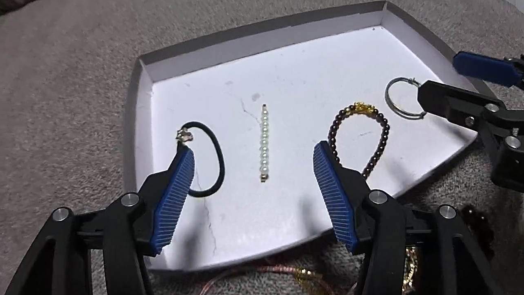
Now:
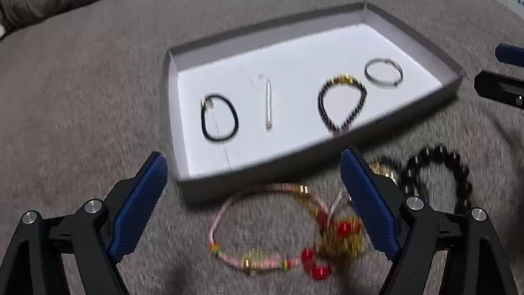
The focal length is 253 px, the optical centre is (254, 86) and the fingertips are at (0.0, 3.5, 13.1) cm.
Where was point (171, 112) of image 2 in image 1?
[137, 147]
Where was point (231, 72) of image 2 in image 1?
[219, 88]
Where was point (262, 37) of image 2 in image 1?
[259, 40]
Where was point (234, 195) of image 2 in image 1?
[218, 275]
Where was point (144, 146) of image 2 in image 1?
[109, 190]
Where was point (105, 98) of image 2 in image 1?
[69, 115]
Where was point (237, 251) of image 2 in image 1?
out of view
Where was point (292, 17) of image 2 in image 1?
[296, 15]
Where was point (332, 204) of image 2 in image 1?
[339, 286]
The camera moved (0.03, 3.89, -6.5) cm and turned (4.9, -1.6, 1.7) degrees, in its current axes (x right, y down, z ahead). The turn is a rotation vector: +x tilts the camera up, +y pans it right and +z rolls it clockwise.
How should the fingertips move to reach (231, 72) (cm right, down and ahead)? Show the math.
Same point in image 1: (219, 88)
Lens distortion: small
Without the rotation = (219, 88) rotated by (-4.9, 1.6, -1.7) degrees = (226, 111)
Disparity in y = 111 - 72 = 39 px
Pixels from centre = 111 - 86 = 25 px
Depth = (focal length * move down - pixels from centre * move ahead) / disparity = (253 * 3.89 - 25 * (-6.5)) / 39 = (984.17 - (-162.5)) / 39 = 1146.67 / 39 = 29.4 cm
Right of the camera = (x - centre x) * depth / focal length = (231 - 254) * 29.4 / 253 = -2.7 cm
Down from the camera = (y - centre y) * depth / focal length = (72 - 86) * 29.4 / 253 = -1.6 cm
Offset = (right, down, depth) - fingertips = (-2.7, -1.6, 29.4) - (0.0, 3.5, 13.1) = (-2.7, -5.1, 16.3) cm
Between the fingers? no
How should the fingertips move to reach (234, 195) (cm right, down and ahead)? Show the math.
Same point in image 1: (218, 275)
Lens distortion: too large to triangulate
Estimated depth: about 16.9 cm
Right of the camera: about -1.5 cm
Down from the camera: about 7.8 cm
Offset = (right, down, depth) - fingertips = (-1.5, 7.8, 16.9) - (0.0, 3.5, 13.1) = (-1.5, 4.3, 3.8) cm
Between the fingers? no
